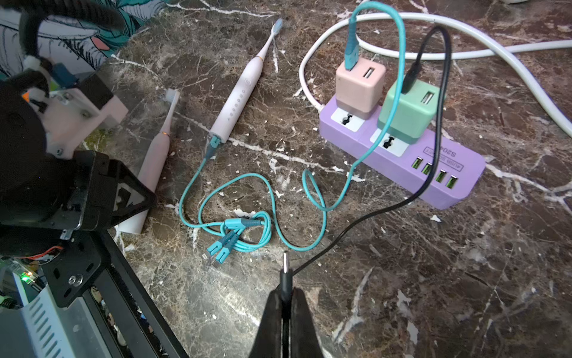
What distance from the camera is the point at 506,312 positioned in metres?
0.165

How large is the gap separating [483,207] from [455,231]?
0.036m

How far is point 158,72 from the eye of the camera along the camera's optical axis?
36.4 cm

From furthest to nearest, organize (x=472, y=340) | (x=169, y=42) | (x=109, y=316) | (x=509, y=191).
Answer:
1. (x=169, y=42)
2. (x=109, y=316)
3. (x=509, y=191)
4. (x=472, y=340)

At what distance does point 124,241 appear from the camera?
10.26 inches

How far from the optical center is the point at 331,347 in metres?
0.180

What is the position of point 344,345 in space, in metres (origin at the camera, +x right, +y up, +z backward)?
(0.055, -0.134, -0.178)

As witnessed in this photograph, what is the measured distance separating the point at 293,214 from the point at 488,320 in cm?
18.5

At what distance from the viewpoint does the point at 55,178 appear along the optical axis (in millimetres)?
165

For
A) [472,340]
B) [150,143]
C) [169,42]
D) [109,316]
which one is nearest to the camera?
[472,340]

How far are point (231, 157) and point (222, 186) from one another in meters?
0.040

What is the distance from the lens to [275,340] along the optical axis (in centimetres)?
6.4

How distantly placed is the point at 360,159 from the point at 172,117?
0.293 metres

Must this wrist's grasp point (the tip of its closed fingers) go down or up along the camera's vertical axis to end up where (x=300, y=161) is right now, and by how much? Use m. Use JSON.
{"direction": "up", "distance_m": 0.077}

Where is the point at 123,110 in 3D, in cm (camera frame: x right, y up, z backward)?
(-18.0, 7.7, -22.5)

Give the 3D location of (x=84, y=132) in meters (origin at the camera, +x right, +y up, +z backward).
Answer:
(-0.191, 0.047, -0.192)

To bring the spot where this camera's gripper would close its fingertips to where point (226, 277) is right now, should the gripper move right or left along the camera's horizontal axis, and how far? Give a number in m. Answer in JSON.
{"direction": "left", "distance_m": 0.063}

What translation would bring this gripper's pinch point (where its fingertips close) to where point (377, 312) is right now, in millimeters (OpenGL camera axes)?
(85, -58, -87)

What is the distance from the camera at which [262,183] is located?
249 mm

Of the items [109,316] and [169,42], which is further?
[169,42]

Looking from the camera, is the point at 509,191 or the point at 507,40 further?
the point at 507,40

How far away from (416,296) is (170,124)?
372 millimetres

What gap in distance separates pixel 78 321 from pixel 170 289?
0.119m

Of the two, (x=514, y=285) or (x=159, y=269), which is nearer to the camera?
(x=514, y=285)

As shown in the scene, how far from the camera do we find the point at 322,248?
20.9 centimetres

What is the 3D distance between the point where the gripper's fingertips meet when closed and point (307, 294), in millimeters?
117

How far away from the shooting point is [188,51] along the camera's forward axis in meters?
0.368
